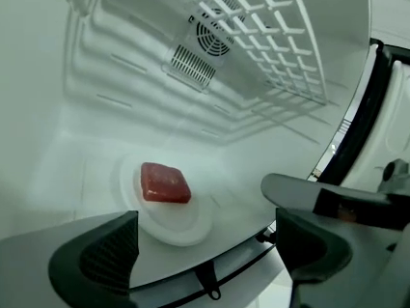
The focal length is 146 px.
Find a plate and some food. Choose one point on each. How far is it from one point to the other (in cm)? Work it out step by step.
Plate: pixel (182, 222), depth ≈ 16.4 cm
Food: pixel (164, 184), depth ≈ 18.7 cm
Difference across the image ≈ 5.0 cm
Depth difference = 18.7 - 16.4 = 2.3 cm
Distance = sqrt(difference across the image^2 + depth difference^2) = sqrt(5.0^2 + 2.3^2) = 5.5 cm
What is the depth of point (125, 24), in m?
0.145
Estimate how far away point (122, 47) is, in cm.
15.8
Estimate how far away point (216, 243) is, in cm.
16.2
